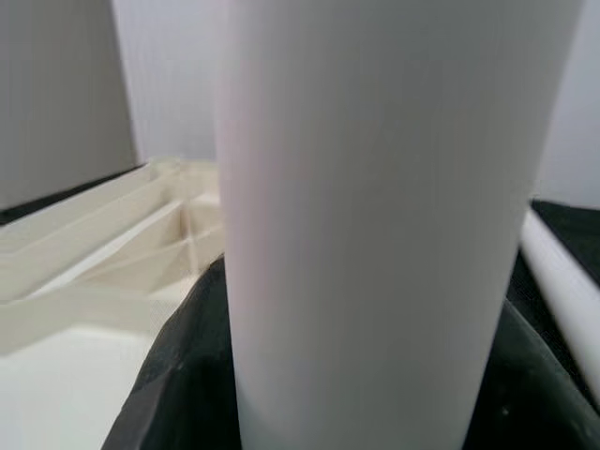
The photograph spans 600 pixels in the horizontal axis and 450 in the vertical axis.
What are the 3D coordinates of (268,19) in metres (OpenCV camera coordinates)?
(-0.004, -0.026, 0.048)

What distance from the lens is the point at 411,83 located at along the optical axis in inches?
1.86

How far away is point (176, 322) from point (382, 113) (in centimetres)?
4.7

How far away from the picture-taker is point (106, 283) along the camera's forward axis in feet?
0.95

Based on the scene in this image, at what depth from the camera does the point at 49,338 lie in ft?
0.84

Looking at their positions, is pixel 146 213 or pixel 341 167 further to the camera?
pixel 146 213

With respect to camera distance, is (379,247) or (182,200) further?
(182,200)

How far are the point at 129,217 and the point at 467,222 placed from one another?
0.43 m

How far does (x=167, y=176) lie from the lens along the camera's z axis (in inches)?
20.89

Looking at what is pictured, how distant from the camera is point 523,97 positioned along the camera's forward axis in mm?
49

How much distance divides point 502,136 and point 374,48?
2.1 centimetres

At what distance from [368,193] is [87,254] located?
1.212 feet

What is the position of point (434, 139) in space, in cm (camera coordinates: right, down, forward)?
(1.7, -1.1, 4.9)

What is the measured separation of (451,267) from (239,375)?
37 mm

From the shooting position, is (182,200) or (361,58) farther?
(182,200)

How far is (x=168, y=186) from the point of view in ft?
1.69

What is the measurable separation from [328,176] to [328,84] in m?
0.01

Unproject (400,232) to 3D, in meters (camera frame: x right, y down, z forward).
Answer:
(0.014, 0.002, 0.054)

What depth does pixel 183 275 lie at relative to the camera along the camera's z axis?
0.31 metres

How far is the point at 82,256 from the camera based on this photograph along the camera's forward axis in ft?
1.15

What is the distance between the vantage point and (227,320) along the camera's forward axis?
2.50 inches
